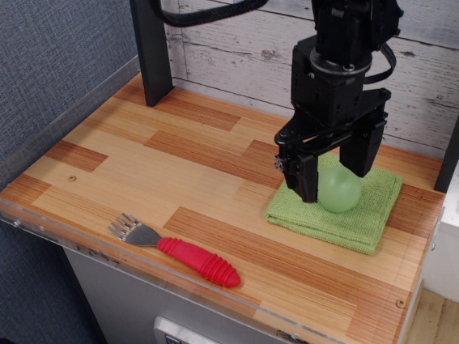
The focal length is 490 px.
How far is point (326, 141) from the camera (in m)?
0.36
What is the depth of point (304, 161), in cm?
33.9
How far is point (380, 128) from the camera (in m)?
0.37
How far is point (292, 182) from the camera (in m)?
0.38
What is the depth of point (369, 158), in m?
0.39
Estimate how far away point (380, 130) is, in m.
0.37
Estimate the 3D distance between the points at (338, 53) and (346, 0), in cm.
3.1
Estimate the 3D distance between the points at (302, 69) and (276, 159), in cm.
6.5
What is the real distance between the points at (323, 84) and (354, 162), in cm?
9.4
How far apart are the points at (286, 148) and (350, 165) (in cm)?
8.9
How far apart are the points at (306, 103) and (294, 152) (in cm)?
3.8
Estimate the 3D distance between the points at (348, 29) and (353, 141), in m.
0.11
